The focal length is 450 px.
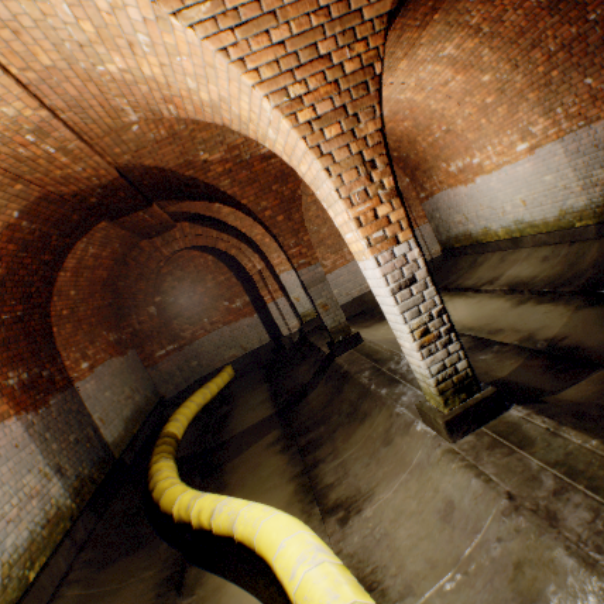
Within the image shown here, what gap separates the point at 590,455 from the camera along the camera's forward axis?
292cm

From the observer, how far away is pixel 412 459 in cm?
424

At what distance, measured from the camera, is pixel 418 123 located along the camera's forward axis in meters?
10.8

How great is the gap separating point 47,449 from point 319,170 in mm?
5757

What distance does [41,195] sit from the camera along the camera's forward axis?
6.46 m

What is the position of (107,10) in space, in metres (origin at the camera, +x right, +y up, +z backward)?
(-1.21, 1.84, -3.06)

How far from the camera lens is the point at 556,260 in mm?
8377

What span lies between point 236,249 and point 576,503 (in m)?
11.7

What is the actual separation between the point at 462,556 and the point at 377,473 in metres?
1.68

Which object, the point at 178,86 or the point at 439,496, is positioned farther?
the point at 178,86

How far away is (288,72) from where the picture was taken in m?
3.35

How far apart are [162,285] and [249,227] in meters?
3.26

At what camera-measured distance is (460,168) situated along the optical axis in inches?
431

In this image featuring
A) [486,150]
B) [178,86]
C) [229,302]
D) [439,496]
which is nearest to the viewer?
[439,496]

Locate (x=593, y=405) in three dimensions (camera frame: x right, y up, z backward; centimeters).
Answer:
(265, -94, -385)

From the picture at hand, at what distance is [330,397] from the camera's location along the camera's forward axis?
7.47 m

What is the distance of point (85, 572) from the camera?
5.42m

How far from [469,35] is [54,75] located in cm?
626

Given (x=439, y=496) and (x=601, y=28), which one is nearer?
(x=439, y=496)

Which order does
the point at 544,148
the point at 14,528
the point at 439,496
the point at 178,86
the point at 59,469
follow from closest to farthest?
the point at 439,496 < the point at 178,86 < the point at 14,528 < the point at 59,469 < the point at 544,148

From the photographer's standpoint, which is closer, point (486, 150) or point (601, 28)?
point (601, 28)

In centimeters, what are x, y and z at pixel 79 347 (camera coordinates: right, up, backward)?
(-442, -95, -947)

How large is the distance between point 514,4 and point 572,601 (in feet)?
24.0
